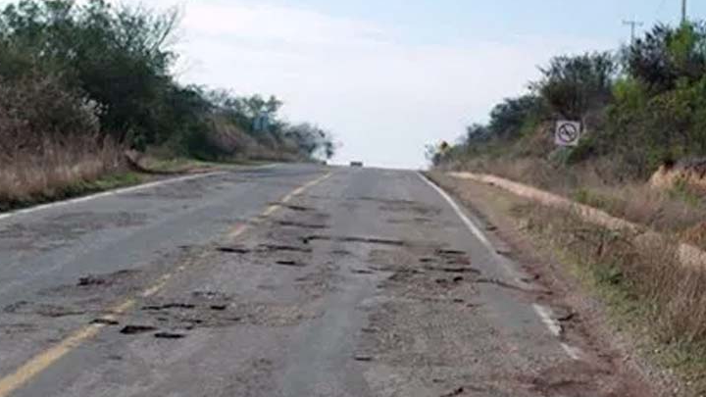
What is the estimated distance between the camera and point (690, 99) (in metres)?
34.4

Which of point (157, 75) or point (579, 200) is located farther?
point (157, 75)

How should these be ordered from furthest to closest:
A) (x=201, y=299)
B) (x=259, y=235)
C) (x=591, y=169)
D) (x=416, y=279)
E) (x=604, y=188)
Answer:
(x=591, y=169), (x=604, y=188), (x=259, y=235), (x=416, y=279), (x=201, y=299)

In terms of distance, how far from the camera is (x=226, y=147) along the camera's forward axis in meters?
75.9

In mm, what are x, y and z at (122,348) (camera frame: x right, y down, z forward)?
(-1710, 1111, 9311)

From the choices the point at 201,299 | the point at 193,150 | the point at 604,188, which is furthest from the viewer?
the point at 193,150

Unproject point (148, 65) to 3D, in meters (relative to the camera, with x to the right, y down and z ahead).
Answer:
(-7.98, -5.21, 49.28)

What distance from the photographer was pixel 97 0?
49858 millimetres

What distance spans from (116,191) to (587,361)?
1824cm

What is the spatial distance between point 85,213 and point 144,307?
9662mm

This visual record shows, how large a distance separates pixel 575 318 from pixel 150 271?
450cm

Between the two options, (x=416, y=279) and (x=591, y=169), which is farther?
(x=591, y=169)

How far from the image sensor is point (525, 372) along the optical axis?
9.28 m

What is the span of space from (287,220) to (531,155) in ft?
108

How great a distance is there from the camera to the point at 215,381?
8366mm

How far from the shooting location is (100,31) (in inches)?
1878

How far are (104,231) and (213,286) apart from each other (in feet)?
17.4

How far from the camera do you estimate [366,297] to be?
12.6 m

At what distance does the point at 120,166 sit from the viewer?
34961 millimetres

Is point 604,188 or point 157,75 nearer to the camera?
point 604,188

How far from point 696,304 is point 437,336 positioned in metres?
2.17

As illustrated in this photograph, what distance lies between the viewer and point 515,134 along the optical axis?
70251 mm

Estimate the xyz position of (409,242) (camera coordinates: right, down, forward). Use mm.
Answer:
(821, 644, 18529)
